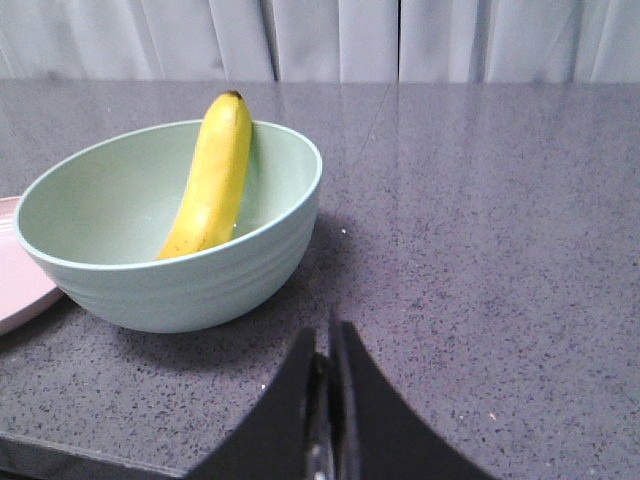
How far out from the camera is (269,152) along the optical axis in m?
0.402

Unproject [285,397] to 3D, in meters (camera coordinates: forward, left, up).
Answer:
(0.082, 0.005, -0.028)

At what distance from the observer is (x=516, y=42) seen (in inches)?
26.68

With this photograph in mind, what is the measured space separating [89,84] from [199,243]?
25.84 inches

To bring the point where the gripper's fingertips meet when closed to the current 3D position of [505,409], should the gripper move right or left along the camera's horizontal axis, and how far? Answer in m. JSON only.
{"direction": "right", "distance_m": 0.101}

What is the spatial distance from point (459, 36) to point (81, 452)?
66.0cm

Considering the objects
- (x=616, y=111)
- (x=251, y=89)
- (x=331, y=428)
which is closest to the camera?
(x=331, y=428)

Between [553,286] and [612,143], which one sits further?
[612,143]

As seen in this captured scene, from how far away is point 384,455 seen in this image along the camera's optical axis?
0.065 meters

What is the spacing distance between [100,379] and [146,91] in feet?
2.002

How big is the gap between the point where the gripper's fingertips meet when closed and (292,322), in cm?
23.1

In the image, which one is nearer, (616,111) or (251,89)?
(616,111)

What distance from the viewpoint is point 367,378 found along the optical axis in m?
0.087

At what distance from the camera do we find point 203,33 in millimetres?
780

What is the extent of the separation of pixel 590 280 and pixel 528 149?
8.74 inches

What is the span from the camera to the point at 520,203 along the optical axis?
1.473ft

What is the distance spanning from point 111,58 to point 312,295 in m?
0.688

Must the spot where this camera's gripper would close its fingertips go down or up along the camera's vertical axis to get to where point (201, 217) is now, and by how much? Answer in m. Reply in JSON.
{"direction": "up", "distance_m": 0.040}

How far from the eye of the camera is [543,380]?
28.9cm

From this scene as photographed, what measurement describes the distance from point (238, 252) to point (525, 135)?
42.9 centimetres

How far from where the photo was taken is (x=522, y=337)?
0.317 m

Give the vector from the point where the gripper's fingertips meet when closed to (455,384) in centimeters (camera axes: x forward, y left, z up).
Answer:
(17.5, -7.8, -6.0)

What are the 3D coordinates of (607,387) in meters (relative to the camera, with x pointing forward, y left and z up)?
(0.281, -0.164, -0.090)

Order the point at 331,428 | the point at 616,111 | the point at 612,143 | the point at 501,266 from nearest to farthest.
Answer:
1. the point at 331,428
2. the point at 501,266
3. the point at 612,143
4. the point at 616,111

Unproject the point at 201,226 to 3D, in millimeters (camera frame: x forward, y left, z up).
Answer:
(357, 84, 1)

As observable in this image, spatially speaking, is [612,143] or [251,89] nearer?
[612,143]

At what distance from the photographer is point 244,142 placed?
1.250 feet
